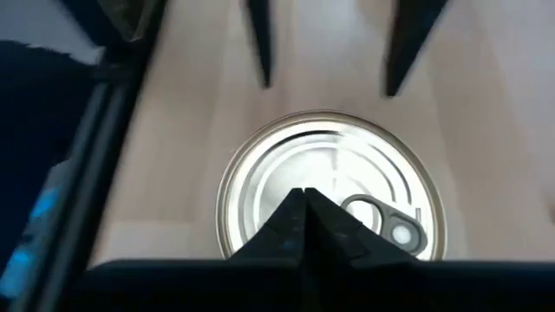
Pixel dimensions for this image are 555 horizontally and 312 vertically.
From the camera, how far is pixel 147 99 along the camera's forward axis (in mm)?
171

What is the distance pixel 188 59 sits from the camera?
184mm

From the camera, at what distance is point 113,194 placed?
0.480ft

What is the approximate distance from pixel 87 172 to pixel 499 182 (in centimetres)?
22.1

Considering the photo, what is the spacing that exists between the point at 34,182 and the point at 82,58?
79 mm

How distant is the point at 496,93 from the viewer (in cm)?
17.8

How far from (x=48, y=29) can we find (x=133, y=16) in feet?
0.194

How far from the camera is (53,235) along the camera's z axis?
133 millimetres

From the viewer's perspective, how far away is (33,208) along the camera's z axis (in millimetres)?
138

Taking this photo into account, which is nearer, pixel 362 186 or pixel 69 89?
pixel 362 186

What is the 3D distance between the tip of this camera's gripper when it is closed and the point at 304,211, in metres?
0.025

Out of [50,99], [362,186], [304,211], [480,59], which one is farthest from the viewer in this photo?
[480,59]

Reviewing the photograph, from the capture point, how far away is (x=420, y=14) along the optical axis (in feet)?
0.395

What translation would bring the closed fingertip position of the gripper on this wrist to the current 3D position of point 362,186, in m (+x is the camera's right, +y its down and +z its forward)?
(0.031, -0.004, 0.029)

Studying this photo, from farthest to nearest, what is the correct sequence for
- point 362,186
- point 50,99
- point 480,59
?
1. point 480,59
2. point 50,99
3. point 362,186

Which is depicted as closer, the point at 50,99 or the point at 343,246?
the point at 343,246

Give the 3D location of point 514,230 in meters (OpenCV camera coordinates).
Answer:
(0.122, 0.038, 0.144)

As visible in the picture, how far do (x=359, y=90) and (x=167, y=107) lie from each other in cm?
11.7

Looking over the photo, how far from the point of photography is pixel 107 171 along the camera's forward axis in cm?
14.9

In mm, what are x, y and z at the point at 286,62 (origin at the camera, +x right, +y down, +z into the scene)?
(6, -61, 184)

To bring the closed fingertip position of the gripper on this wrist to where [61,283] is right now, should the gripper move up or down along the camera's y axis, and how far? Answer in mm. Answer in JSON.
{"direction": "down", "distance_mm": 38}

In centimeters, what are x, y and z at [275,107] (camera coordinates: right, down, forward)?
(-0.1, -2.9, 16.9)

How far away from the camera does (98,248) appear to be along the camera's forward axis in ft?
0.443

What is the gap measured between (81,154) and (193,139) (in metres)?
0.059

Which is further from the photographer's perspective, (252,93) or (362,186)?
(252,93)

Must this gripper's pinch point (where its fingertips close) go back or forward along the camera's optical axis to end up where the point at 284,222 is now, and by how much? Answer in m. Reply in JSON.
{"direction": "back", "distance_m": 0.033}

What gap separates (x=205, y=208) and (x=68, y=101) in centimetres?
10.3
